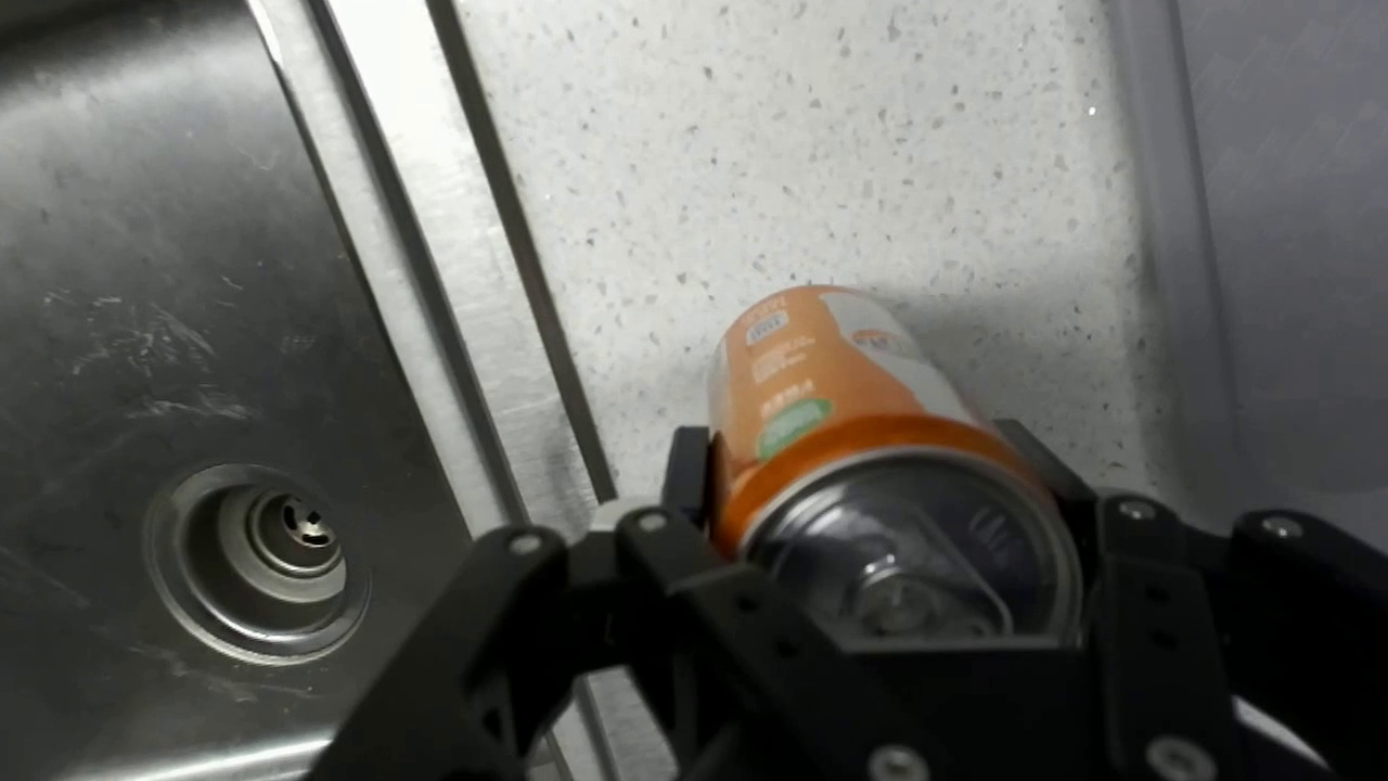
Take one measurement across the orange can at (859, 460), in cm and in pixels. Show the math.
Physical size ~ 5.2 cm
Edges: (713, 461), (1023, 459)
Size in the image = sqrt((1023 - 713)**2 + (461 - 459)**2) = 310 px
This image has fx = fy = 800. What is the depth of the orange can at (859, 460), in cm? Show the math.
Depth = focal length * physical size / size in the image = 800 * 5.2 / 310 = 13.4 cm
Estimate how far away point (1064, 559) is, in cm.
12.9
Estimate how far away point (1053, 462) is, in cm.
14.5
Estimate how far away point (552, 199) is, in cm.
21.7
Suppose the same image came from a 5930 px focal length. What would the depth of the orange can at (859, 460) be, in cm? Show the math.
Depth = focal length * physical size / size in the image = 5930 * 5.2 / 310 = 99.5 cm
